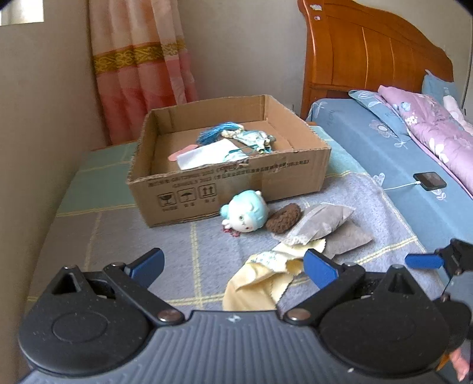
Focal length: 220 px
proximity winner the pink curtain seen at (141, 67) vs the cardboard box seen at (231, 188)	the cardboard box
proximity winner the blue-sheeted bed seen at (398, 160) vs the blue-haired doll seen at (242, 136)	the blue-haired doll
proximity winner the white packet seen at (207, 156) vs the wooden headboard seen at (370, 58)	the white packet
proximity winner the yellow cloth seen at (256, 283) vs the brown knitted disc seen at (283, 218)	the yellow cloth
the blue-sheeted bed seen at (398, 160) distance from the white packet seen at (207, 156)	25.7 inches
